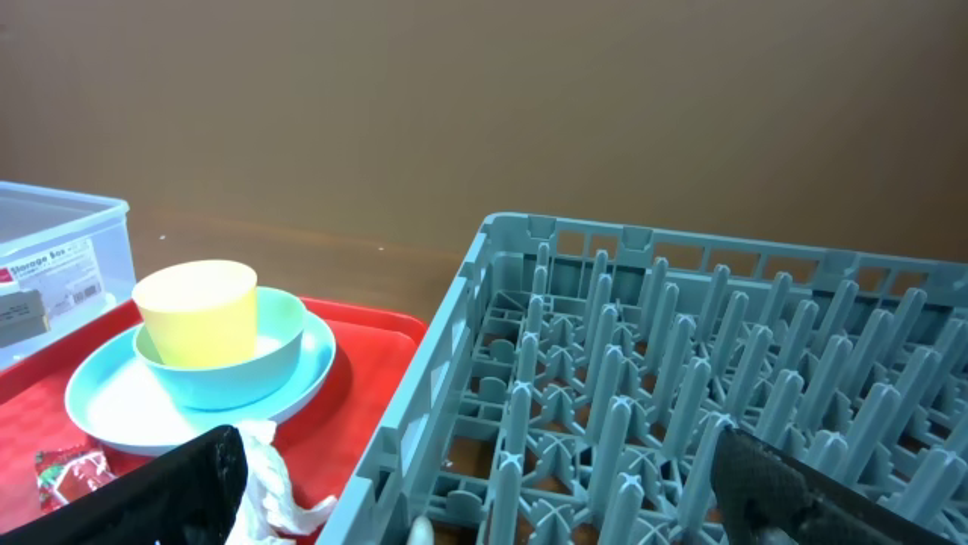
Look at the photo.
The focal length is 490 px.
<question>Distance and direction, both horizontal and vertical, from the gripper's aim to the red wrapper? A rough figure will do. Answer in a sentence.</question>
<answer>Aligning the claw with the red wrapper in the gripper frame takes 24 centimeters left and 16 centimeters down.</answer>
<question>Horizontally speaking, is the small light blue bowl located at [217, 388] right of the tool tip? (Y/N)</question>
<answer>N</answer>
<question>How far must the end effector move forward until its tips are level with the red wrapper? A rough figure will do. Answer in a sentence.</question>
<answer>Depth-wise, along the approach, the red wrapper lies in front of the fingers by 14 centimeters.</answer>
